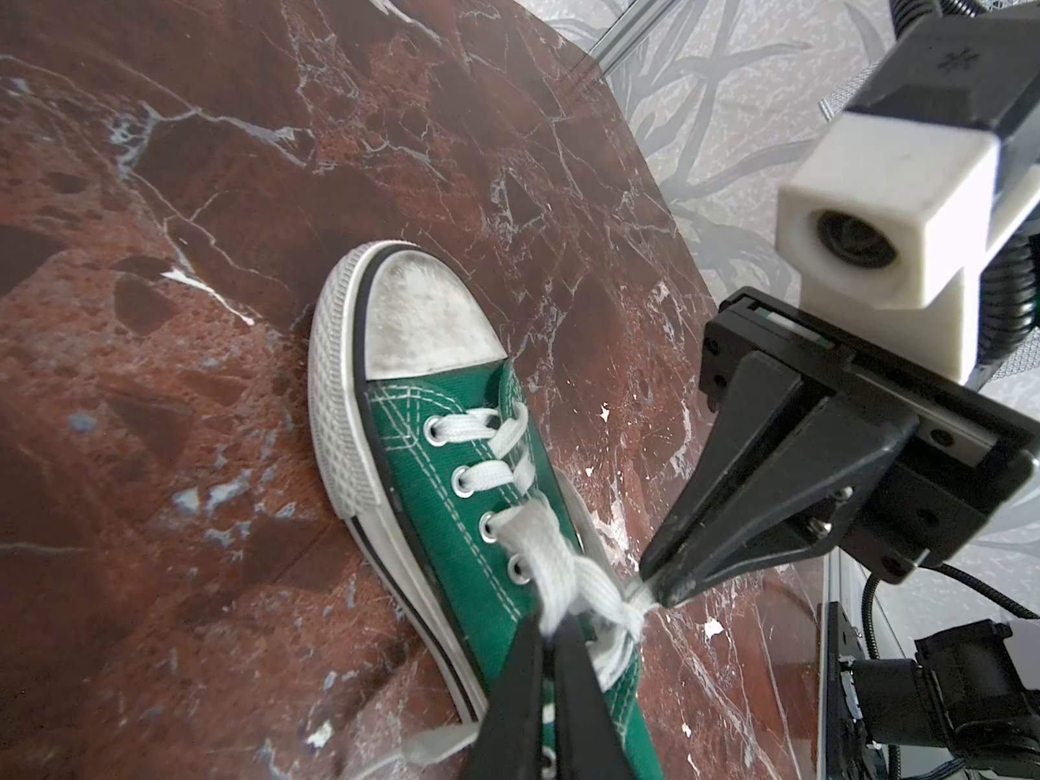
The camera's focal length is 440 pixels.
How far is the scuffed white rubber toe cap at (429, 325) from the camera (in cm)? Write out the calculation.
Physical size ≈ 4.6 cm
Opposite edges: (420, 251), (436, 372)
Apparent size = √((436 − 420)² + (372 − 251)²) = 122 px
Depth = focal length × physical size / apparent size = 440 × 4.6 / 122 = 16.6 cm
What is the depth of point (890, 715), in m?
0.380
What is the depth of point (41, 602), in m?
0.098
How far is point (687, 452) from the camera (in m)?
0.376
